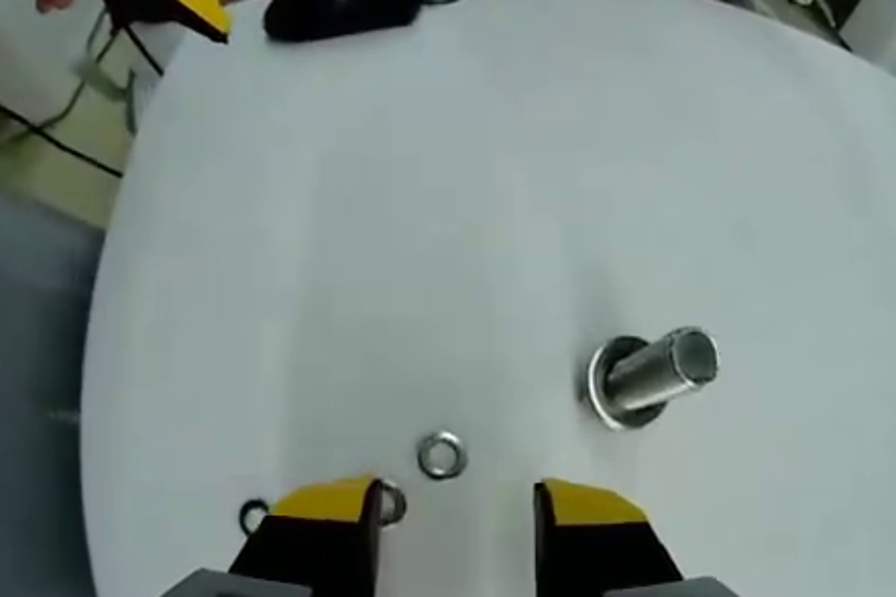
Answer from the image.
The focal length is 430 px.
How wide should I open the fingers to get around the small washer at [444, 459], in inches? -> about 0.7 inches
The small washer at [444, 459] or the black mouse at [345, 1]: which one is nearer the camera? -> the small washer
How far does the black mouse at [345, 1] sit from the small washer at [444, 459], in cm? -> about 26.7 centimetres
